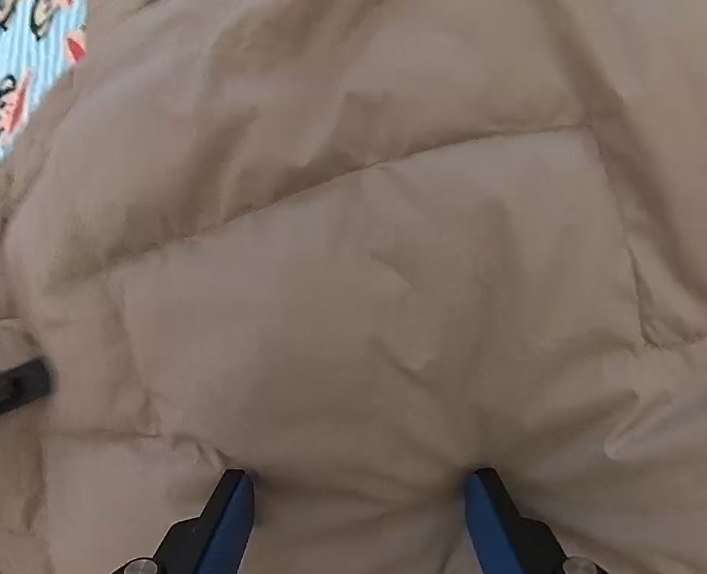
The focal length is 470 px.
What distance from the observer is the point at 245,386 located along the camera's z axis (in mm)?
114

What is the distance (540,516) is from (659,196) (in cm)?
8.4

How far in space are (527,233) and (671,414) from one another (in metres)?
0.055

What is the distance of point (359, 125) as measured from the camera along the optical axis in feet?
0.341

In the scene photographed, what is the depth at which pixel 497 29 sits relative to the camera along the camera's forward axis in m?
0.094

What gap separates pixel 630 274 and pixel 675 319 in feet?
0.053

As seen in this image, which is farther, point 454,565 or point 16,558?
point 16,558

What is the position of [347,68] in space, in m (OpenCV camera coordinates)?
(-0.001, -0.054, 0.105)

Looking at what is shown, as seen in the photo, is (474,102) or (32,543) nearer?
(474,102)

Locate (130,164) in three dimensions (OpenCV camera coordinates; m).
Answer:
(-0.066, -0.039, 0.124)

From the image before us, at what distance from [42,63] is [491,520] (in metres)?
0.440

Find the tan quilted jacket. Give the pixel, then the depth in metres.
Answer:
(446, 242), 0.100 metres

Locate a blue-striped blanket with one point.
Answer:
(16, 38)

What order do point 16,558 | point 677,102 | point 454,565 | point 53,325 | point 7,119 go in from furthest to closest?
point 7,119
point 16,558
point 53,325
point 454,565
point 677,102

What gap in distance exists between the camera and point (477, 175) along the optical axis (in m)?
0.098

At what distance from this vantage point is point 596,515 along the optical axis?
0.095 meters

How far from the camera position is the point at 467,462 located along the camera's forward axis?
0.347ft

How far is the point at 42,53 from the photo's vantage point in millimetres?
299

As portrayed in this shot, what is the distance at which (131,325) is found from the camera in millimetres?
129
